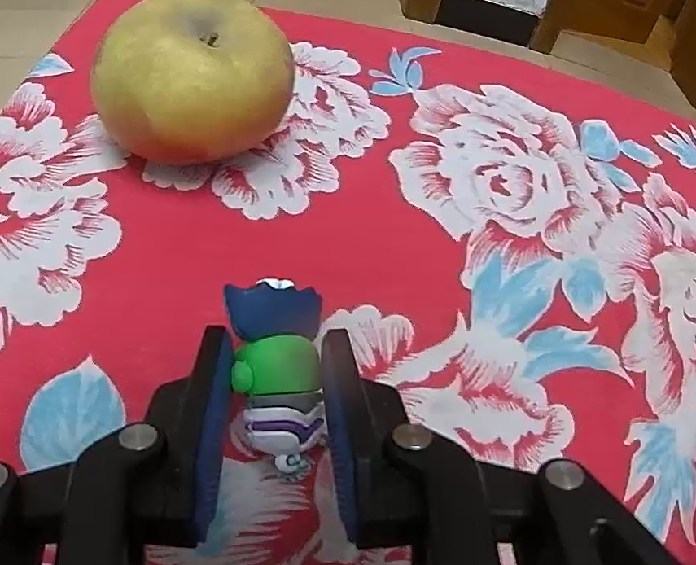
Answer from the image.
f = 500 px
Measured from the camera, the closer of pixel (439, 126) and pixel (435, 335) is pixel (435, 335).
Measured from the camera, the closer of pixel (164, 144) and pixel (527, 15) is pixel (164, 144).
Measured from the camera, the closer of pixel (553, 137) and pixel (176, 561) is pixel (176, 561).
